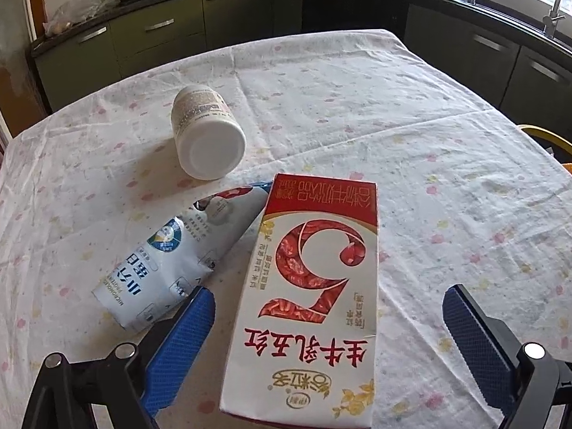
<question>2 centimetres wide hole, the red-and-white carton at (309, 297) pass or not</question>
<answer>nope</answer>
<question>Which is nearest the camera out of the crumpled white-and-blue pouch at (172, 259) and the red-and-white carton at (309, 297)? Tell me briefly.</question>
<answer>Looks like the red-and-white carton.</answer>
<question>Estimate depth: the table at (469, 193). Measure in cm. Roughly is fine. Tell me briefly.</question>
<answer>Roughly 20 centimetres.</answer>
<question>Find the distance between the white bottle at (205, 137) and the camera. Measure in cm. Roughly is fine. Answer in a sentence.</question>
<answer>The white bottle at (205, 137) sits about 16 centimetres away.</answer>
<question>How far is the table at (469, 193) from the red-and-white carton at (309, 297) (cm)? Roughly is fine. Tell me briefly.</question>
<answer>15 centimetres or so.</answer>
